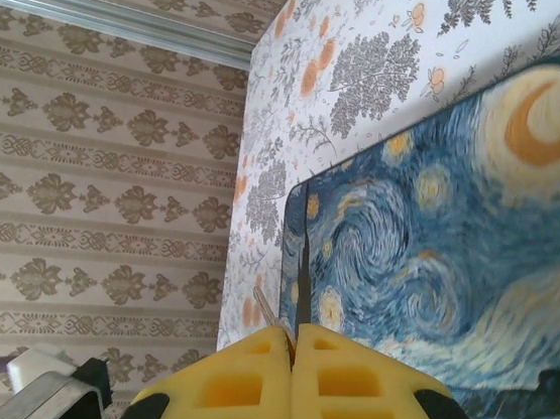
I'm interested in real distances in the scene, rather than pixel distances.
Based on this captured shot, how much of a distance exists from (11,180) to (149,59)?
313 mm

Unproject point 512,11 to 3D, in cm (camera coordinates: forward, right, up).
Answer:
(18.9, 11.6, 9.9)

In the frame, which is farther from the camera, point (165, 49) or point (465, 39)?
point (165, 49)

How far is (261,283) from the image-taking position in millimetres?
487

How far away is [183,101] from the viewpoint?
74.0 cm

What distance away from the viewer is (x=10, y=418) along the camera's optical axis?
13.6 centimetres

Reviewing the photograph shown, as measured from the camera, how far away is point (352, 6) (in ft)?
1.154

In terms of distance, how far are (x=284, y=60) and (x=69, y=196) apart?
0.429 metres

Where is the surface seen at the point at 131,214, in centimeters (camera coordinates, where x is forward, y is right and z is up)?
(70.1, -26.3, -0.8)

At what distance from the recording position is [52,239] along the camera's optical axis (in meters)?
0.656

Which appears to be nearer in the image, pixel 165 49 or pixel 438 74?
pixel 438 74

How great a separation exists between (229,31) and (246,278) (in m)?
0.468

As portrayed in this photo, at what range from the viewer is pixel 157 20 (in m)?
0.697

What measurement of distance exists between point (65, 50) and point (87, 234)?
0.320 metres

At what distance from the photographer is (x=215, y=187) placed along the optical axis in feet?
2.476

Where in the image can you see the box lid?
[444, 258]

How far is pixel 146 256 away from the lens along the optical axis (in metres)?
0.706

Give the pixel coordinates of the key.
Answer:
(265, 307)

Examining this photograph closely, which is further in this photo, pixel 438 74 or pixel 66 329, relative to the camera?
pixel 66 329
